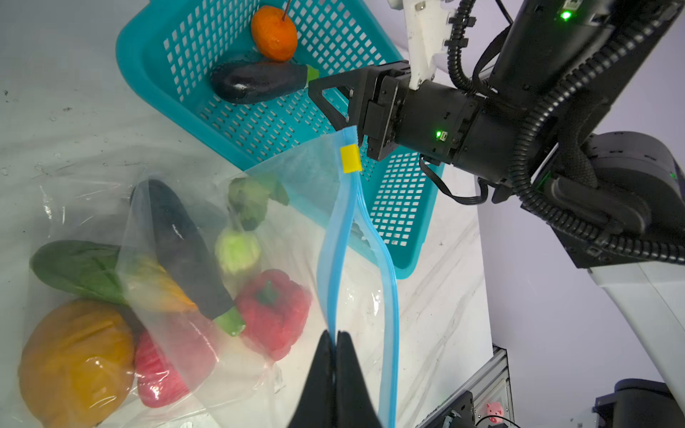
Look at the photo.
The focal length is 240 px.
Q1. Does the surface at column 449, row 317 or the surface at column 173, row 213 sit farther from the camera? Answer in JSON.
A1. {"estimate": "surface at column 449, row 317"}

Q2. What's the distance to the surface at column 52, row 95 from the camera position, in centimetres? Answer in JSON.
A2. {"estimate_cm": 21.3}

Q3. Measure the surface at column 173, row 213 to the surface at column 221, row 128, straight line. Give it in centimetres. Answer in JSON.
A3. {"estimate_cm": 11.4}

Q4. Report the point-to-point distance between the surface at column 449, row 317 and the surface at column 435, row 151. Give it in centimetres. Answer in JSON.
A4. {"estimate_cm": 45.7}

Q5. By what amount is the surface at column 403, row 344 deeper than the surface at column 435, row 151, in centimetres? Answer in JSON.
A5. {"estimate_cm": 23.5}

